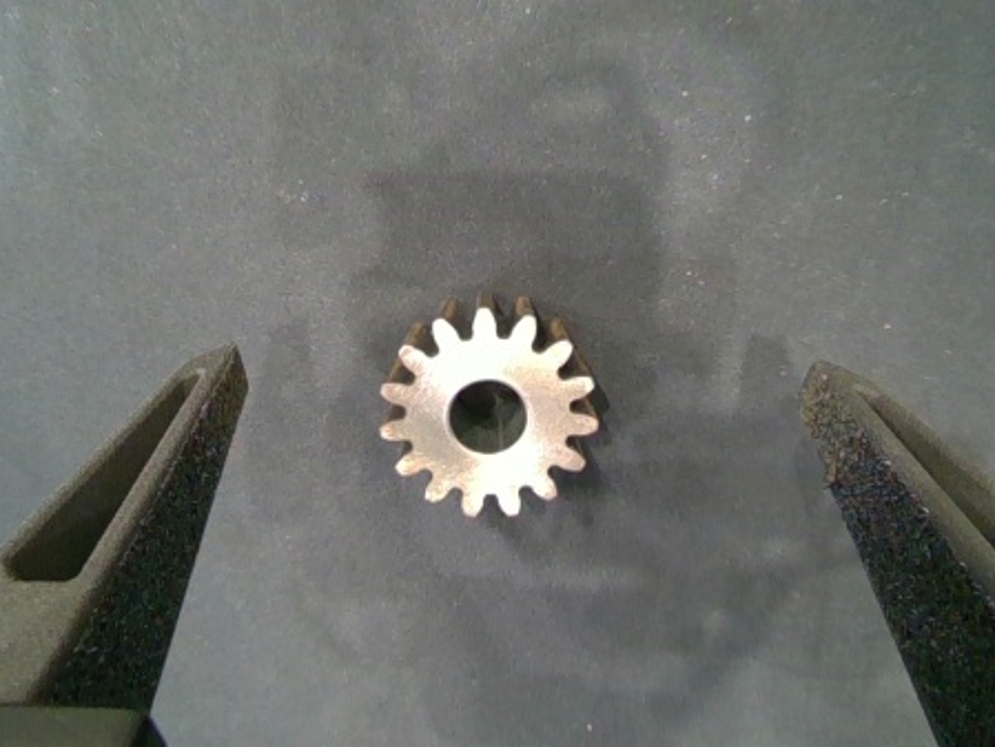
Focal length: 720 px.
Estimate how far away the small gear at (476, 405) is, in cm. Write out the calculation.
Physical size ≈ 3.9 cm
Endpoints: (393, 405), (590, 405)
Size in pixels = 590 - 393 = 197 px
Depth = focal length · physical size / size in pixels = 720 · 3.9 / 197 = 14.3 cm
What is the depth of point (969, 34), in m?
0.139
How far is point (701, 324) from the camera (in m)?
0.158
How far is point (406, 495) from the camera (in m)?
0.172
